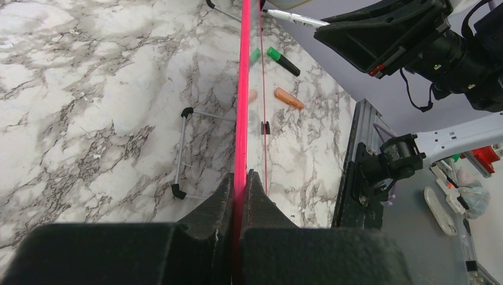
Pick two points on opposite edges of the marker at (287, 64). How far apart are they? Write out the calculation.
Physical size ≈ 10.5 cm
Edges: (268, 49), (299, 74)
Size in pixels = √((299 − 268)² + (74 − 49)²) = 40 px
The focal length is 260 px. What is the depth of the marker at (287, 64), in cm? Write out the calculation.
Distance = focal length × physical size ÷ size in pixels = 260 × 10.5 ÷ 40 = 68.2 cm
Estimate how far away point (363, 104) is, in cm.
82.0
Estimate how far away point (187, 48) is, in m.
0.50
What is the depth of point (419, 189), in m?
0.81
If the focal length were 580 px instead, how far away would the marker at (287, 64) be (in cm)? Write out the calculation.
Distance = focal length × physical size ÷ size in pixels = 580 × 10.5 ÷ 40 = 152.2 cm
